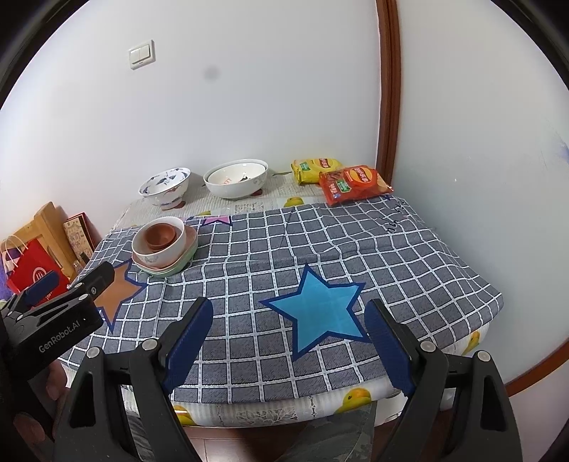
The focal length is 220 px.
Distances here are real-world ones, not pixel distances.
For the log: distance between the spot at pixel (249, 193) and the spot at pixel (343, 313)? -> roughly 0.414 meters
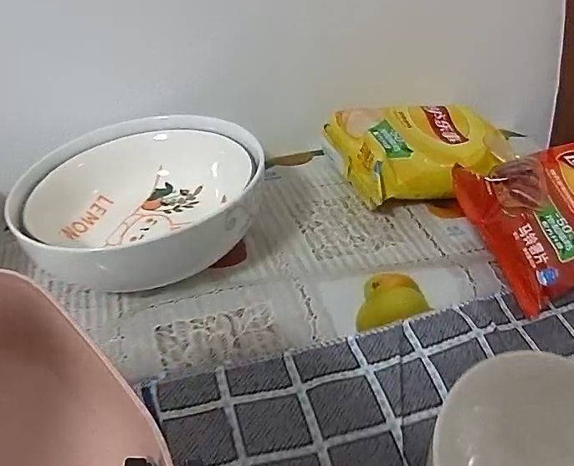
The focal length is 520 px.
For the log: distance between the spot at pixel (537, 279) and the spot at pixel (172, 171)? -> roughly 0.308 meters
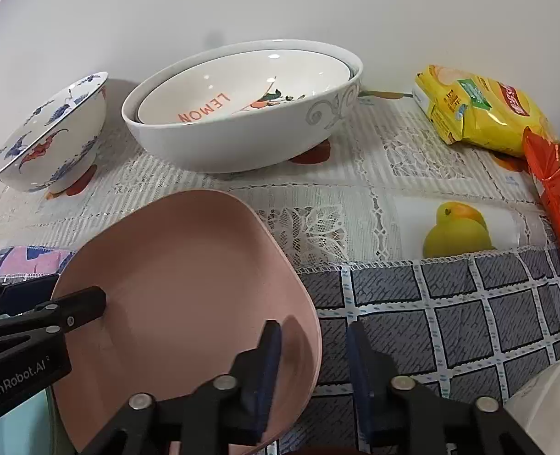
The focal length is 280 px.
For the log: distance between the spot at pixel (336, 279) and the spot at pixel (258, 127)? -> roughly 0.094 meters
